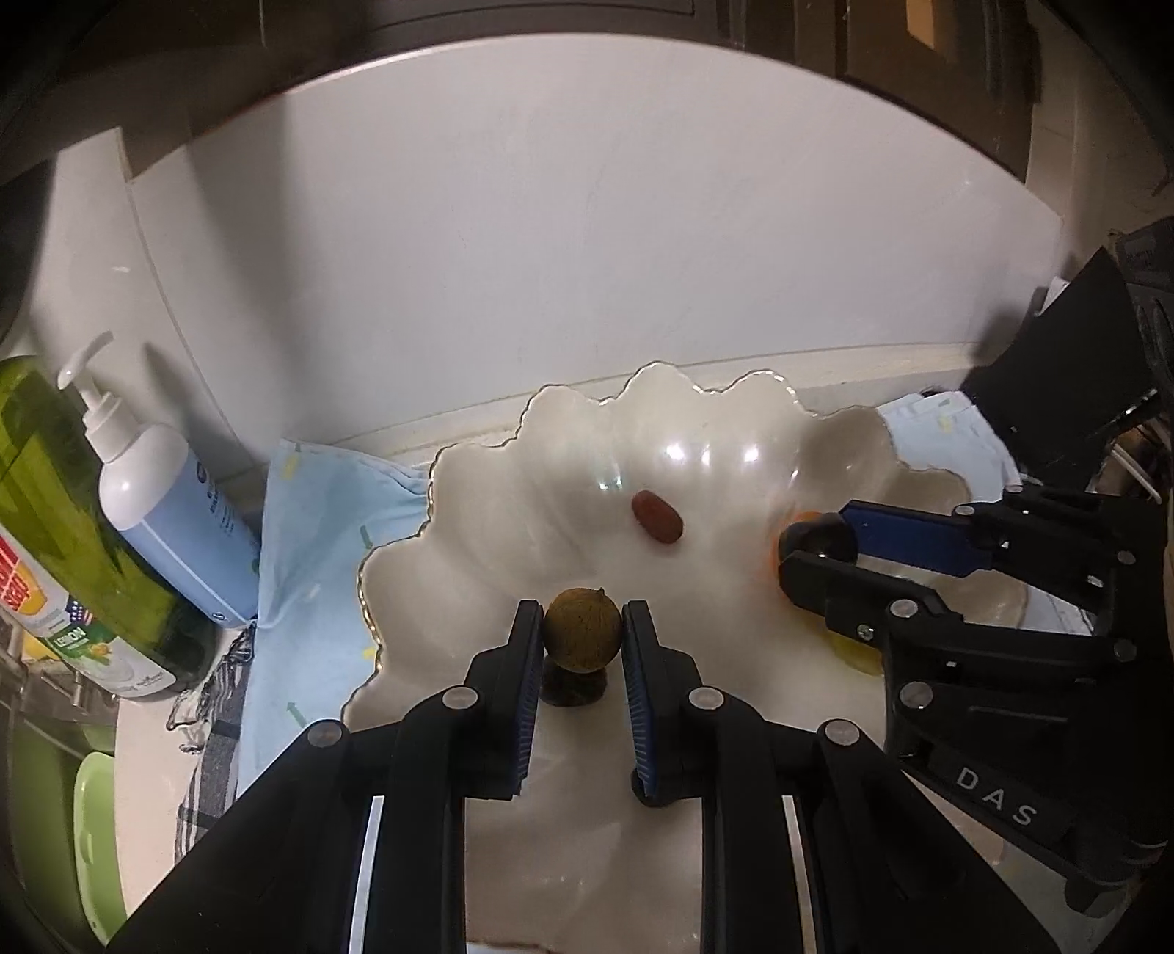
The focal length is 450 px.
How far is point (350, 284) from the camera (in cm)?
16.6
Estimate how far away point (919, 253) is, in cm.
21.8
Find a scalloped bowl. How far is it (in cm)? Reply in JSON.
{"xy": [572, 869], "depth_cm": 11.8}
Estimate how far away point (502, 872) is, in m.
0.10
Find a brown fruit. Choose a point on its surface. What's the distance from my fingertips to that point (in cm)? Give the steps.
Where the fingertips would meet: pixel (580, 616), depth ≈ 13.1 cm
Brown fruit: pixel (654, 514), depth ≈ 23.0 cm
Forward = object depth − fingertip depth = 23.0 − 13.1 = 9.9 cm
Right of the fingertips ≈ 3.8 cm
Down from the fingertips ≈ -2.6 cm
Distance = √(forward² + right² + down²) = √(9.9² + 3.8² + (-2.6)²) = 10.9 cm
